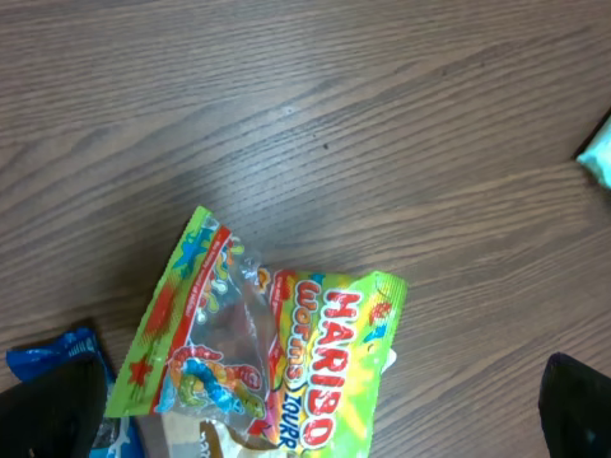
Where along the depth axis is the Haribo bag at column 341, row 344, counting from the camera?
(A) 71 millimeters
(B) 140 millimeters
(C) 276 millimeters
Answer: C
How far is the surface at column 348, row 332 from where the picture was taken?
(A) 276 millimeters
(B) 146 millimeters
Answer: A
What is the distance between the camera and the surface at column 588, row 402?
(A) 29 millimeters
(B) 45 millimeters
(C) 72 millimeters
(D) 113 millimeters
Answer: C
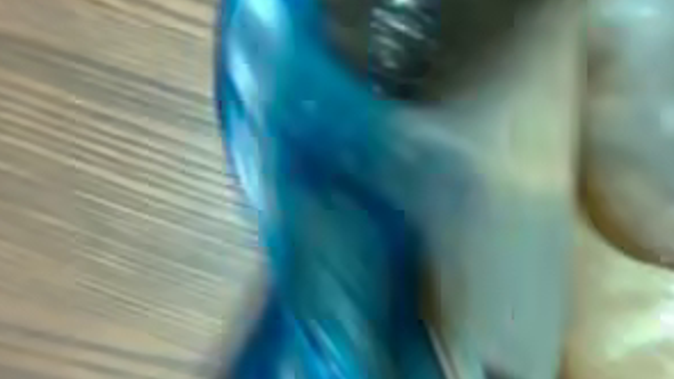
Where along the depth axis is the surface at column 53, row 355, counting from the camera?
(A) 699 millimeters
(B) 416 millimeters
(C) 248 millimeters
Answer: C
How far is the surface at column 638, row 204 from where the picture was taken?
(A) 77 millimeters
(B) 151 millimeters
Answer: B
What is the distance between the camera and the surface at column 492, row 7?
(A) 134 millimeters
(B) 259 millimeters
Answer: A
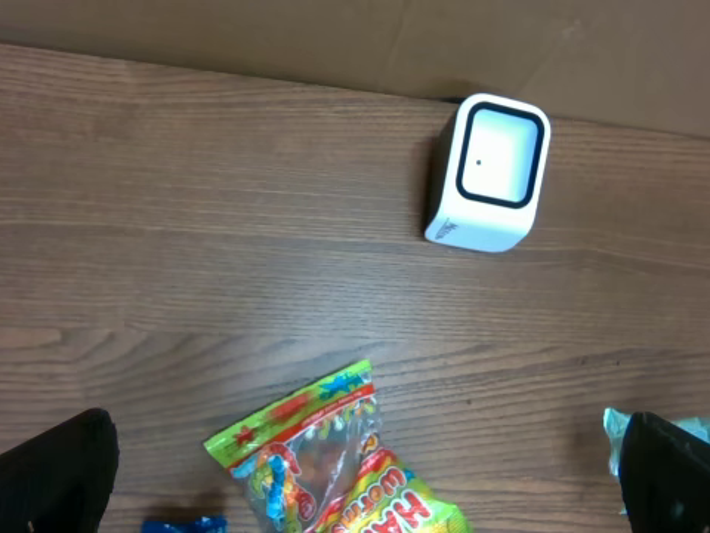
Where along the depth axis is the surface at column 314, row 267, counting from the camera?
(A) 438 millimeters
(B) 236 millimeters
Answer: A
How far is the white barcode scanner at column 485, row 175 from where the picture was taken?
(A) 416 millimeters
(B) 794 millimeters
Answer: A
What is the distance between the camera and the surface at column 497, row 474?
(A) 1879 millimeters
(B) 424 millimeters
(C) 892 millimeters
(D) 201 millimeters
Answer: B
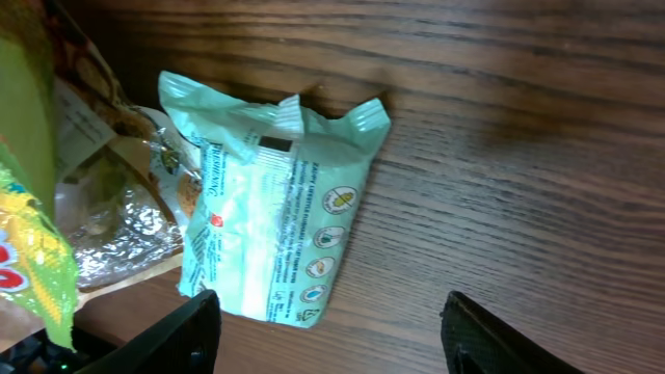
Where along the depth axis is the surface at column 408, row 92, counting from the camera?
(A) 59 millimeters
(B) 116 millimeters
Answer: B
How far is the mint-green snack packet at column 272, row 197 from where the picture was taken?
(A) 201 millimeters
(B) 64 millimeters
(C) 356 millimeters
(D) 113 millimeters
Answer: D
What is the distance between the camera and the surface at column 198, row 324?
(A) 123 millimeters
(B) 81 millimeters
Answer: B
